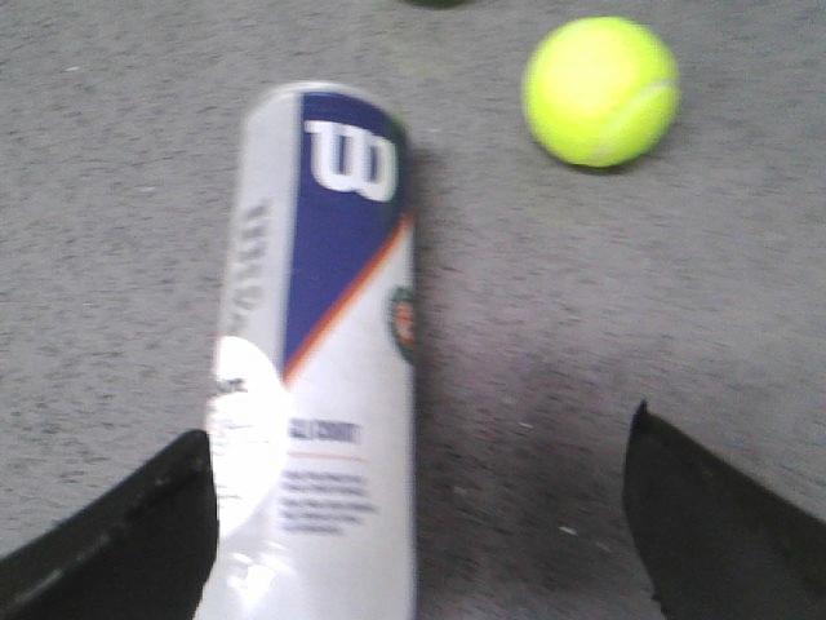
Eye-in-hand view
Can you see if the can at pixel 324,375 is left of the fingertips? Yes
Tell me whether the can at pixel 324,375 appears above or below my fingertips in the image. Above
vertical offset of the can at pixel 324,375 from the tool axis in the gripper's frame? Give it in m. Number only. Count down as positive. 0.030
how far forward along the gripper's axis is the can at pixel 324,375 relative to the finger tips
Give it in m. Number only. 0.094
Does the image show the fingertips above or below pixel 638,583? Above
